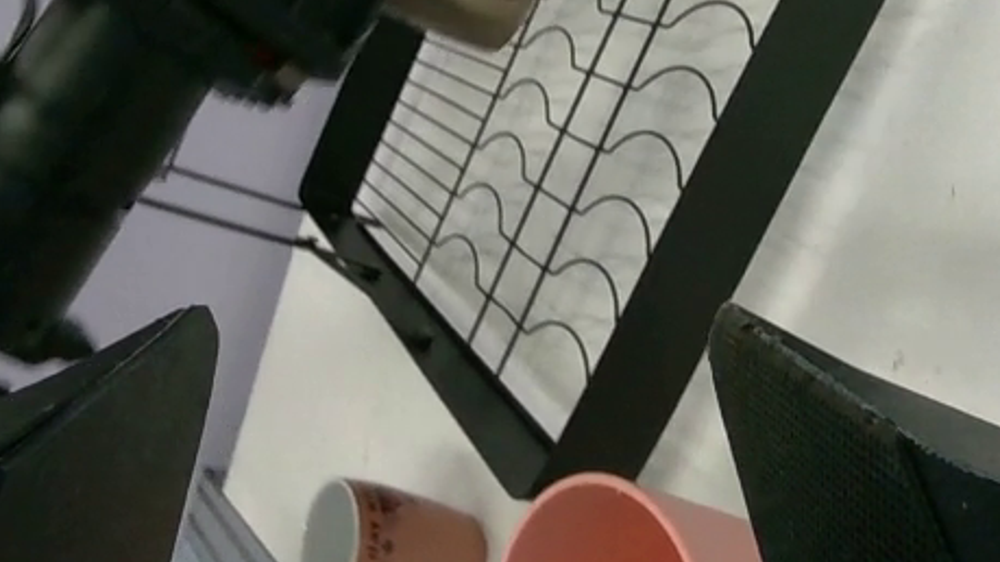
lateral correction for the pink mug @ (388, 552) ... Left
the black dish rack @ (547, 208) lateral offset from jaws ... Right 0.05 m
the black dish rack forward distance from tips along the approach axis ... 0.22 m
